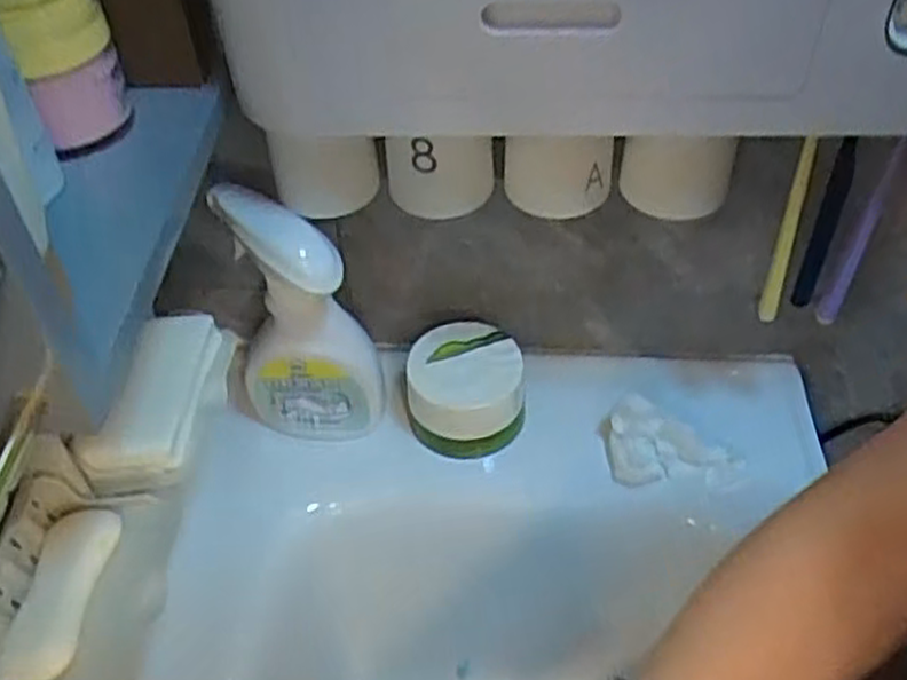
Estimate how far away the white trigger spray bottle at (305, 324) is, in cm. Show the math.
Edge pixels: (271, 198), (321, 439)
Actual span ≈ 16.9 cm
Span in pixels = √((321 − 271)² + (439 − 198)²) = 246 px
Focal length ≈ 900 px
Distance from the camera = focal length × actual span / span in pixels = 900 × 16.9 / 246 = 61.8 cm
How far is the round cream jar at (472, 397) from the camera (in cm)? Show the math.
Edge pixels: (464, 320), (464, 458)
Actual span ≈ 10.3 cm
Span in pixels = 458 − 320 = 138 px
Distance from the camera = focal length × actual span / span in pixels = 900 × 10.3 / 138 = 67.2 cm
